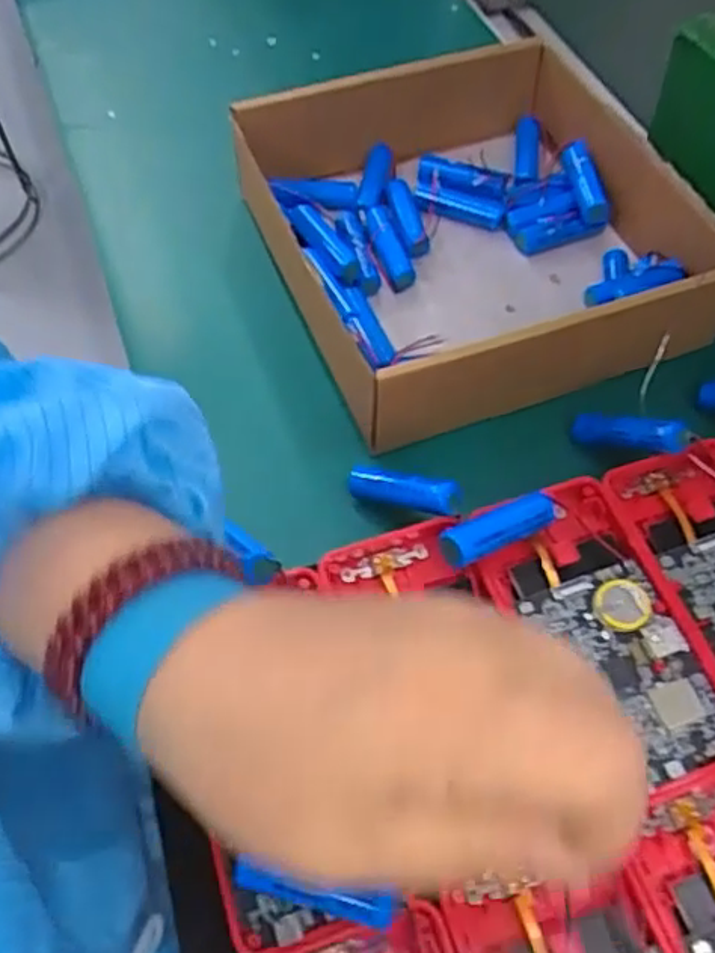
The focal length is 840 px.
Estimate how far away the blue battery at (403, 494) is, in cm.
35.3
